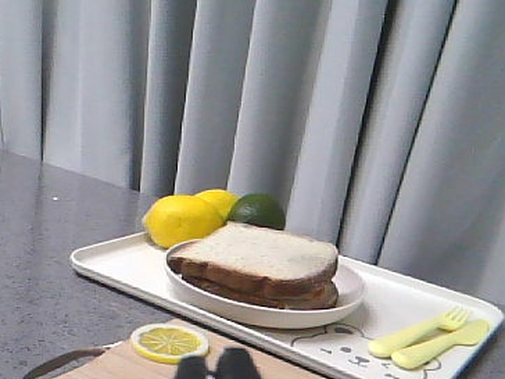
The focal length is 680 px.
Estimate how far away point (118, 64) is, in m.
1.005
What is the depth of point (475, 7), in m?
0.718
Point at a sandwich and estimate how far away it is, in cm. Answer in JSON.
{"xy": [250, 264], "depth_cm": 61.2}
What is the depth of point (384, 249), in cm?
82.8
